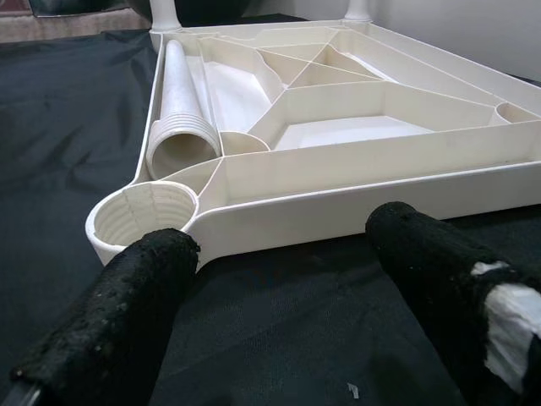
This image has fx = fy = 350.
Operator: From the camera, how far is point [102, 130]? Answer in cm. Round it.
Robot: ~33 cm
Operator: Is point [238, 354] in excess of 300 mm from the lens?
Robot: No
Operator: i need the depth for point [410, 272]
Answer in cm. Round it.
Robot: ~8 cm
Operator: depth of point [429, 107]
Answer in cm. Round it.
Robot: ~31 cm
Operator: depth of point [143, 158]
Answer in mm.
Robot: ~204 mm
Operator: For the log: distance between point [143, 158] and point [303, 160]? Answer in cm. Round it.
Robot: ~10 cm
